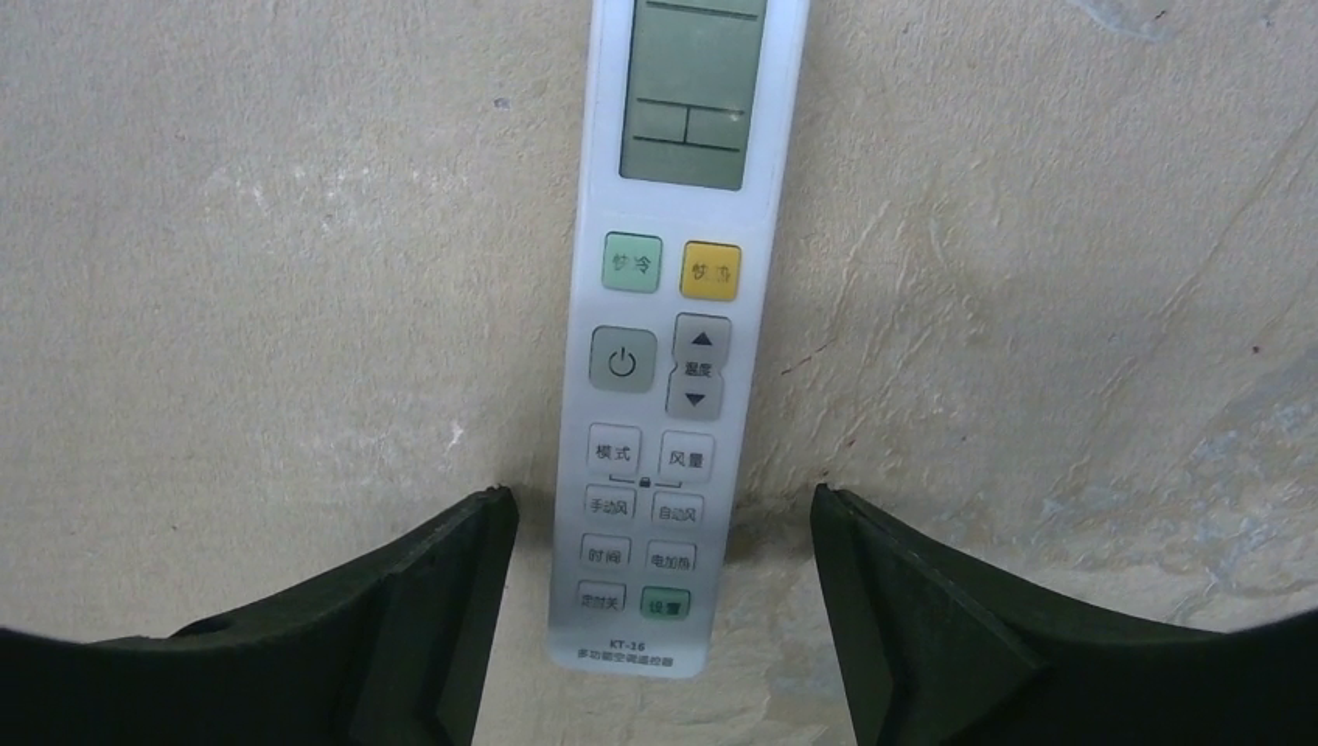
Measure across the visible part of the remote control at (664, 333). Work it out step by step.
Real span: about 3.5 cm
Opposite edges: (568, 325), (757, 341)
Apparent span = sqrt((757 - 568)^2 + (341 - 325)^2) = 190 px
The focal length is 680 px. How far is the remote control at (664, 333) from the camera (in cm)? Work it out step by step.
Distance = focal length * real span / apparent span = 680 * 3.5 / 190 = 12.5 cm
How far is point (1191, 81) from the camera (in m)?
0.130
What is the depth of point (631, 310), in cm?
12.3
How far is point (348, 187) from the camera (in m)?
0.134
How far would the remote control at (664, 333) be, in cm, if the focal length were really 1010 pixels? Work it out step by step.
Distance = focal length * real span / apparent span = 1010 * 3.5 / 190 = 18.6 cm
